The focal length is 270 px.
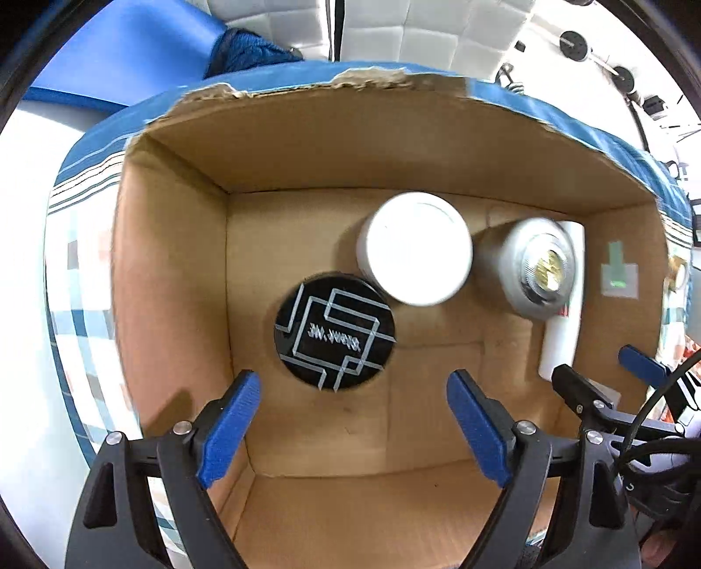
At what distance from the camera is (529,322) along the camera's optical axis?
0.610ft

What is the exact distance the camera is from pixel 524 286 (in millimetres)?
132

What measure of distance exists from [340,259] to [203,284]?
82 millimetres

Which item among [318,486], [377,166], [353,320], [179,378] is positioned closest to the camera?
[179,378]

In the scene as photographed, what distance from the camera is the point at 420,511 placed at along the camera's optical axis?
0.448ft

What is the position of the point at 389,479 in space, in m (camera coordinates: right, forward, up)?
(0.029, 0.176, -0.145)

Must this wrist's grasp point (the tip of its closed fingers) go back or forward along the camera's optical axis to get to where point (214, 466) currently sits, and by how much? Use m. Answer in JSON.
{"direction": "back", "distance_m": 0.072}

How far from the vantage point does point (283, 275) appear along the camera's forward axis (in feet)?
0.54

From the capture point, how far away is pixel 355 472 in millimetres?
185

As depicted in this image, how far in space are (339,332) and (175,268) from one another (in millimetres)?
92

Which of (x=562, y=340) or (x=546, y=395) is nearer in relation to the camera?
(x=562, y=340)

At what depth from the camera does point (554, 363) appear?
171 mm

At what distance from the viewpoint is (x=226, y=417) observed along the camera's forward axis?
0.07 metres

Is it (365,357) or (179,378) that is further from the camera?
(365,357)

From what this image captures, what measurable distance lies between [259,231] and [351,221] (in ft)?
0.19

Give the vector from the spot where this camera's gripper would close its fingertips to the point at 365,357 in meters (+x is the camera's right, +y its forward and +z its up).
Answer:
(0.008, 0.020, 0.000)

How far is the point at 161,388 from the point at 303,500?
137mm

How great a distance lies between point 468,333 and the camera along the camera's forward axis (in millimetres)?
181

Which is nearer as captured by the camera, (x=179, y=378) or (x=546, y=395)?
(x=179, y=378)

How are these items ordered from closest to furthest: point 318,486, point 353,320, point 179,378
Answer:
point 179,378
point 353,320
point 318,486

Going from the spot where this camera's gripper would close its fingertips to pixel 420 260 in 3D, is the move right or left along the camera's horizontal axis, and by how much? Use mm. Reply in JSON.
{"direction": "right", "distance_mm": 36}

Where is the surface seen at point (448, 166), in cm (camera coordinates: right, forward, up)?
(4.9, 11.9, 6.6)

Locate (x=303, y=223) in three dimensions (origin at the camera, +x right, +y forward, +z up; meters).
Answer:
(-0.031, 0.162, 0.046)

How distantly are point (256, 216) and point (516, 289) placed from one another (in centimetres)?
16.5

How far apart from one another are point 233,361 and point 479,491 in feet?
0.67

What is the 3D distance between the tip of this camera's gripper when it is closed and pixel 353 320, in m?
0.03

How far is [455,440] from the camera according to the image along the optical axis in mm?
189
